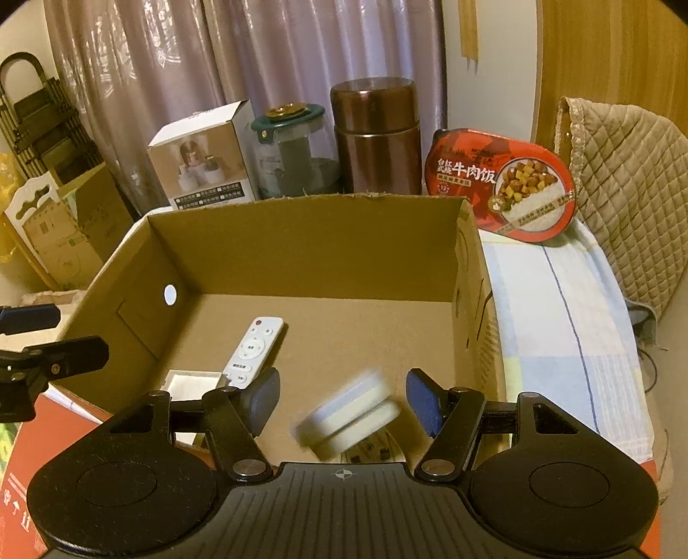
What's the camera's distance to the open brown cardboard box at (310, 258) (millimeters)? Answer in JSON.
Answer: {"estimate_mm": 314}
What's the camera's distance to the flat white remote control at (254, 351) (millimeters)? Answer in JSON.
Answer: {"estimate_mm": 302}
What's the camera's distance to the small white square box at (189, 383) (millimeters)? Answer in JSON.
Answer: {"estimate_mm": 301}
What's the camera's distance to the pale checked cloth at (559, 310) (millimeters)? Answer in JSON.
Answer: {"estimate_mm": 298}
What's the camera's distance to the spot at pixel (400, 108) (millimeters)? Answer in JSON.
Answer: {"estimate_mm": 320}
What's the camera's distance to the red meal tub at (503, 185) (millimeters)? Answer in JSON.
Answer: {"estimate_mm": 352}
